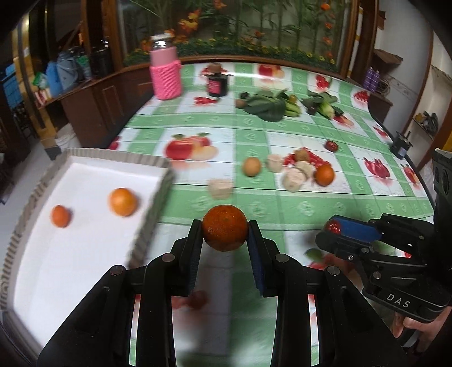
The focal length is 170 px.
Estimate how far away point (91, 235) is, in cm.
16.2
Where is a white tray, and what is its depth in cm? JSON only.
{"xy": [85, 226], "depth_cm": 16.8}
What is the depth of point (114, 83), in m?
0.978
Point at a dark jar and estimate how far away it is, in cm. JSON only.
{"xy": [217, 85], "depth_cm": 39.6}
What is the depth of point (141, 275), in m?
0.069
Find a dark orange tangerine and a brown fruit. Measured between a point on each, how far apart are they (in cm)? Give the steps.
Dark orange tangerine: pixel (225, 228), depth ≈ 10.6 cm
Brown fruit: pixel (252, 166), depth ≈ 23.0 cm
Gap across the image ≈ 6.3 cm
Depth gap = 23.0 - 10.6 = 12.4 cm
Total distance = √(gap across the image² + depth gap²) = √(6.3² + 12.4²) = 13.9 cm
